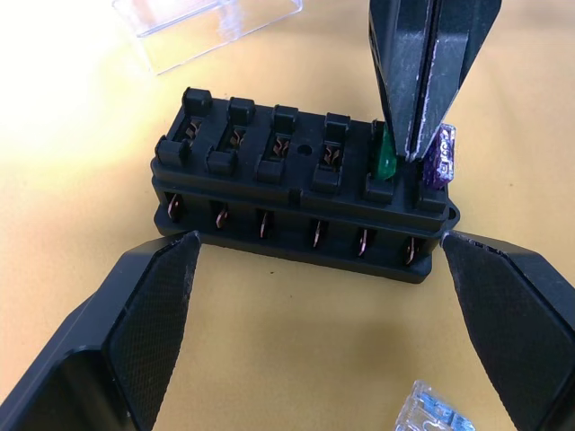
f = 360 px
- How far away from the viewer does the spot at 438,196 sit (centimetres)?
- 10.4 cm.
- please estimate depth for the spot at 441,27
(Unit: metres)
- 0.091 m or so.
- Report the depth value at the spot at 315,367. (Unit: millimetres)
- It's 111 mm away.
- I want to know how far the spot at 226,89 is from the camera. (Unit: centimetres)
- Roughly 17.7 cm from the viewpoint.
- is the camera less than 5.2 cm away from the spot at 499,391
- No.
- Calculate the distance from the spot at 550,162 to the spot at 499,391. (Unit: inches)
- About 4.6 in apart.
